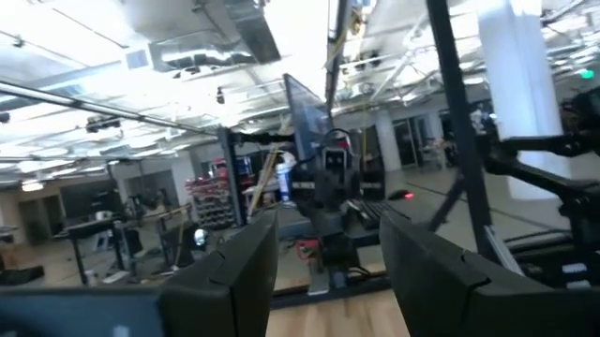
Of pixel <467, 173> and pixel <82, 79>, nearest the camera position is pixel <467, 173>.
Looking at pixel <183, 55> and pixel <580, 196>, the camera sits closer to pixel <580, 196>.
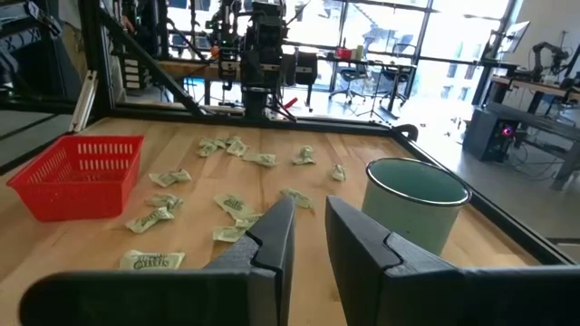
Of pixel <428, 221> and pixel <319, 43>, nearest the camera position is pixel <428, 221>.
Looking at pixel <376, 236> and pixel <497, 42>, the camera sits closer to pixel <376, 236>.
